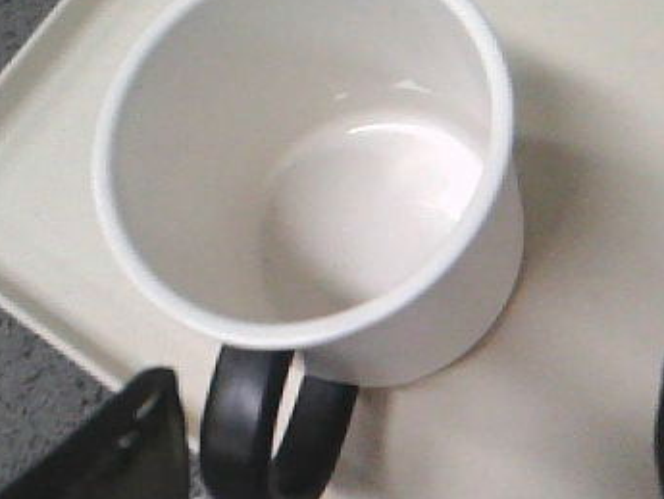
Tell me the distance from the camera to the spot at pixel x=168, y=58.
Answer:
22.5 centimetres
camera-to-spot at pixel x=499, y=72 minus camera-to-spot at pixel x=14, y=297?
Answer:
-10.9 centimetres
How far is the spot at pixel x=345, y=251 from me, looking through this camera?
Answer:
28.8 centimetres
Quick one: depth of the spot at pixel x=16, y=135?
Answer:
32.9 centimetres
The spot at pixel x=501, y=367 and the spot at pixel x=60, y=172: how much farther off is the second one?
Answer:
5.7 centimetres
